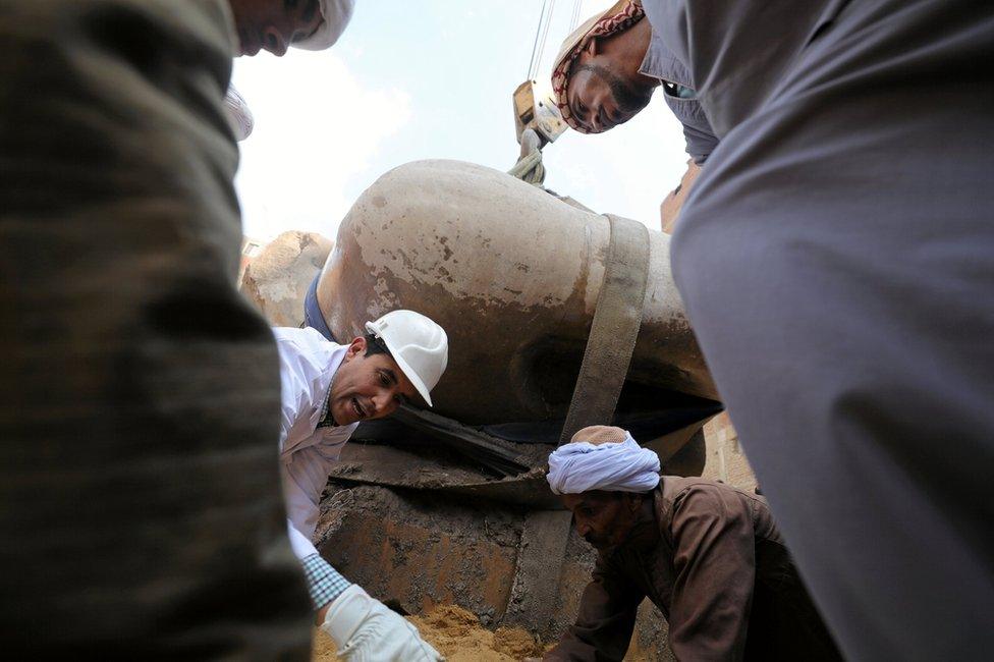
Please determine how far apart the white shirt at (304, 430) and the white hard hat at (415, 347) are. 0.39 m
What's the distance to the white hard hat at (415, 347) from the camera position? 2.02 m
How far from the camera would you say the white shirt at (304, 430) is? 2.00 m
